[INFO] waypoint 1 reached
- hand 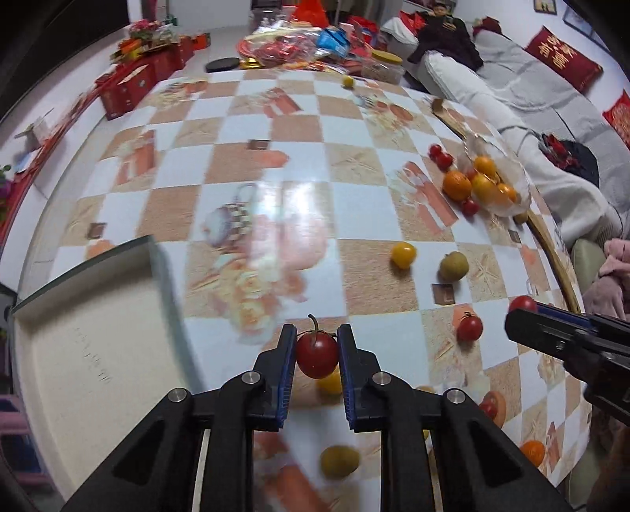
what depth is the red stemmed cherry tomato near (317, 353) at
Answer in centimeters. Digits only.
10.7

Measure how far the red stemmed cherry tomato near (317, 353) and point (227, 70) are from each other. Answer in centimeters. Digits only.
64.1

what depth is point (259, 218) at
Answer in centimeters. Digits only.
20.3

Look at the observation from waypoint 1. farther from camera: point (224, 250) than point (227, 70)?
No

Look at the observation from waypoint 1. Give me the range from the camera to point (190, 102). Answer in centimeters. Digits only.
27.4

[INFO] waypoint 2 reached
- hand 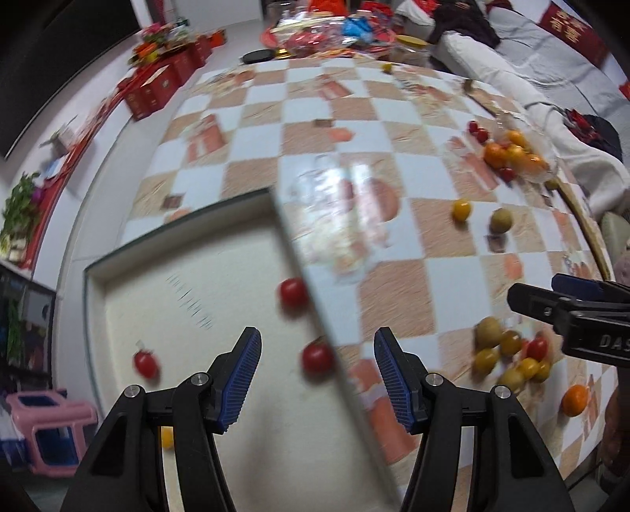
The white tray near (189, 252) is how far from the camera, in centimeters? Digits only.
19.8

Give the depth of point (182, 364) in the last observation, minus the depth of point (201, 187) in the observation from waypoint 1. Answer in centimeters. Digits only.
-4.6

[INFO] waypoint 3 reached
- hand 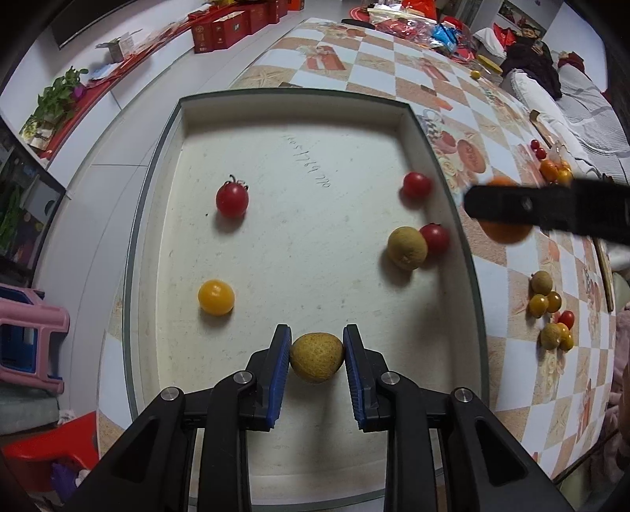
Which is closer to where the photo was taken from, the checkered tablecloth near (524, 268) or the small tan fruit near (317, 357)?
small tan fruit

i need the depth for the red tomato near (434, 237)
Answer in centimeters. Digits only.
15.3

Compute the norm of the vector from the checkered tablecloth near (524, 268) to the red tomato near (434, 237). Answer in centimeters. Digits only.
13.5

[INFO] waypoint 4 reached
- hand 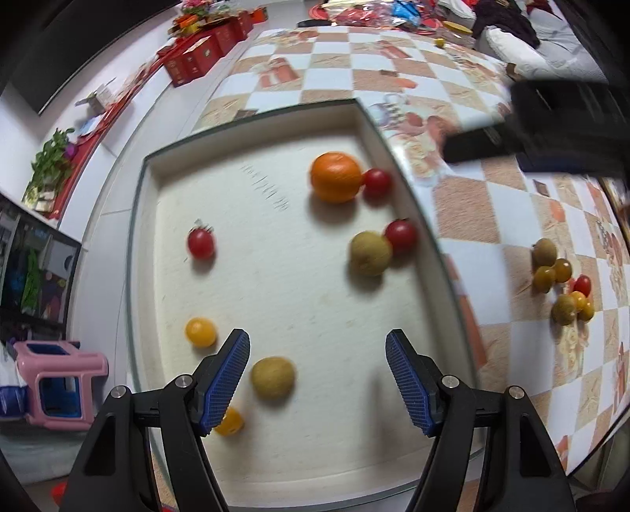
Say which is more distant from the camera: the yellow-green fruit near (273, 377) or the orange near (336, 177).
orange

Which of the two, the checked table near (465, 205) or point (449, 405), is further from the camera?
checked table near (465, 205)

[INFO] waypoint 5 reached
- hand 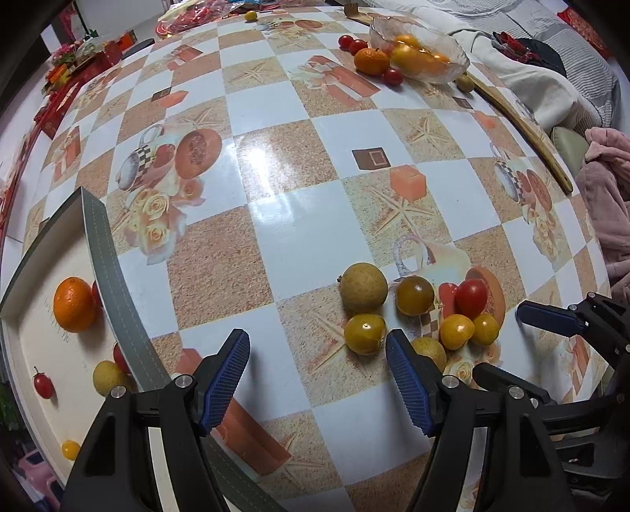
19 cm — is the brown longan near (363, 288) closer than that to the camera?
Yes

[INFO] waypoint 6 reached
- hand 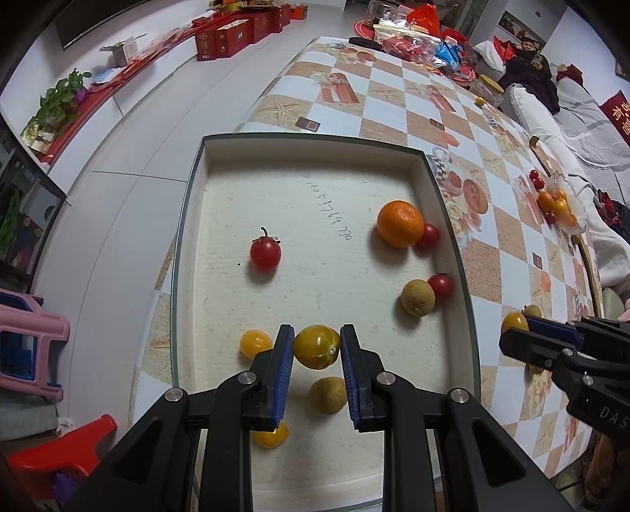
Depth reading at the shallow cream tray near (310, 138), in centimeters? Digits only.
18.8

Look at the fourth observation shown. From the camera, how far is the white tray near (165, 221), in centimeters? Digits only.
18.4

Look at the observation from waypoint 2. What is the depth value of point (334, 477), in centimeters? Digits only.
13.5

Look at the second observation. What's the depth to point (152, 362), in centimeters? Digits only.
15.1

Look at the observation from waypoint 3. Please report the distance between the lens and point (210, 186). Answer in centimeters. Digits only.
16.0

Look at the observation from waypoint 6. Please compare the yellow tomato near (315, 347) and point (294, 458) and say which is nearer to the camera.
yellow tomato near (315, 347)

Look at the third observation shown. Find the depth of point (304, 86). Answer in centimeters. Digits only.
21.8

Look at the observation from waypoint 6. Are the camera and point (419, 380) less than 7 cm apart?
No

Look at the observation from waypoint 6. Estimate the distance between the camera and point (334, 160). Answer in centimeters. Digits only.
21.3

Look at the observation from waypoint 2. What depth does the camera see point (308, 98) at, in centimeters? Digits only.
29.3

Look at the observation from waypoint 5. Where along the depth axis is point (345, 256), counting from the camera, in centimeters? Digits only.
14.5

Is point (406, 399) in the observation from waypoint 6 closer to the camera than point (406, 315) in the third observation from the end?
Yes

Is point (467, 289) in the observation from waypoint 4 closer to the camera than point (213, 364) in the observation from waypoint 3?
No

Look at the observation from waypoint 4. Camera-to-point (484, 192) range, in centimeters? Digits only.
17.8

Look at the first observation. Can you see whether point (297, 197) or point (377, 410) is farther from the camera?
point (297, 197)

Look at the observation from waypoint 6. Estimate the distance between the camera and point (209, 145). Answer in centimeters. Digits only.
17.4

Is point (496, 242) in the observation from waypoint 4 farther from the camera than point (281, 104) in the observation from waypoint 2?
No

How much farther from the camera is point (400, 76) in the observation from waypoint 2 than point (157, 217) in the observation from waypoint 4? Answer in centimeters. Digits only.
14.0

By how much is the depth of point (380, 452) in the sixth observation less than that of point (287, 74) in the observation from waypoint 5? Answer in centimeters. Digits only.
4.1

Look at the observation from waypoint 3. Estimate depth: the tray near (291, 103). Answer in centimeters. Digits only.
17.5

